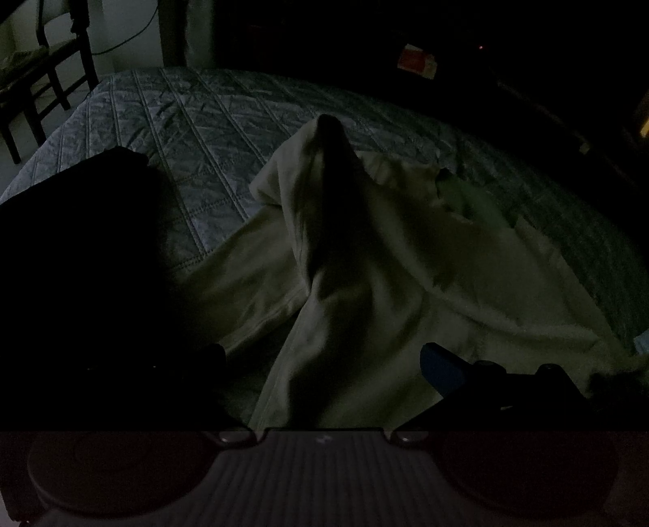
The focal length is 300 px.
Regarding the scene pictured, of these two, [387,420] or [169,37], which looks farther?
[169,37]

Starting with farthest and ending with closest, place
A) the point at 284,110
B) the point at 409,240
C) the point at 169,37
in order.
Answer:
the point at 169,37, the point at 284,110, the point at 409,240

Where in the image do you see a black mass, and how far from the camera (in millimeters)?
[81,243], 210 millimeters

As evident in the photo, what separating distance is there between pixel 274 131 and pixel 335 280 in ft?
0.688

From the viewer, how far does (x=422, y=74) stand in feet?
2.437

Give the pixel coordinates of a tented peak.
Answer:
[328,126]

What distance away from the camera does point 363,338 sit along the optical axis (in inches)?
8.96

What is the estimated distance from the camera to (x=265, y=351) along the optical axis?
0.703 ft

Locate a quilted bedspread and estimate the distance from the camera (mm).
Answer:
(183, 121), 324 mm

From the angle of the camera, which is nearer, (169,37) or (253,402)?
(253,402)

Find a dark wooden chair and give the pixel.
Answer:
(44, 73)

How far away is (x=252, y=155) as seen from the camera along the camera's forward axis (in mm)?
308

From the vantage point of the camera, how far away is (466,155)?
366mm

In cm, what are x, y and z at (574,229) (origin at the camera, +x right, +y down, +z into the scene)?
(40.9, -5.9, 34.4)

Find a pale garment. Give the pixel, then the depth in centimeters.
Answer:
[385, 263], 26.2 centimeters

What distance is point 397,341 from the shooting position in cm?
23.1

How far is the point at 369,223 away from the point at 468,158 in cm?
21.9

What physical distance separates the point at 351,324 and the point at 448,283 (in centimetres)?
10.3

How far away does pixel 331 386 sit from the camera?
20.7 cm

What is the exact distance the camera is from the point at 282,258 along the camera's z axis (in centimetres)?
25.3

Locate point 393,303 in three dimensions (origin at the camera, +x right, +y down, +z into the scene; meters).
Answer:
(0.062, 0.032, 0.246)

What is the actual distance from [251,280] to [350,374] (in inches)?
4.33
